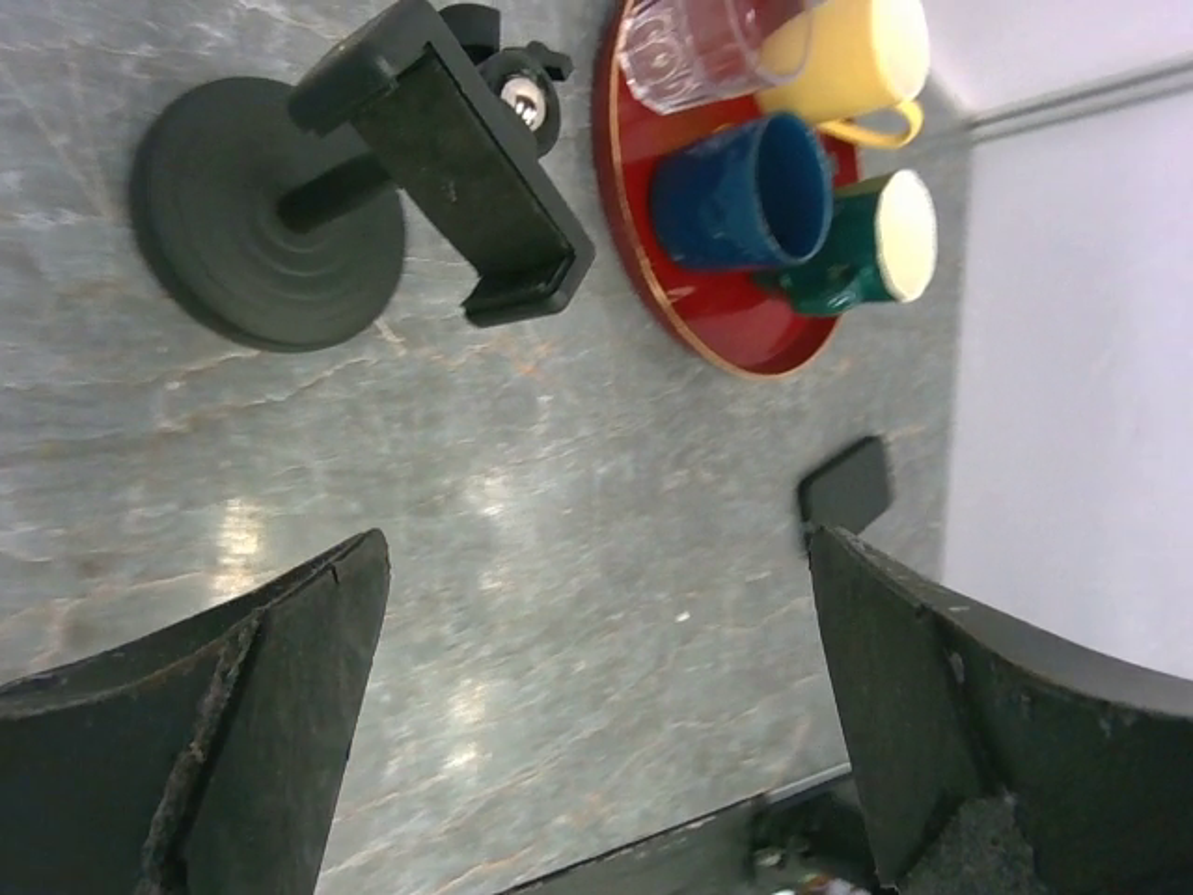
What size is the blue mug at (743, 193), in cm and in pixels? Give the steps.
Physical span ≈ 11.5 cm
Endpoints: (650, 199), (831, 188)
Apparent span = sqrt((831 - 650)^2 + (199 - 188)^2) = 181 px
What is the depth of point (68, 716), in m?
0.060
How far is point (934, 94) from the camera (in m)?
0.787
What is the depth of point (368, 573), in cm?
13.5
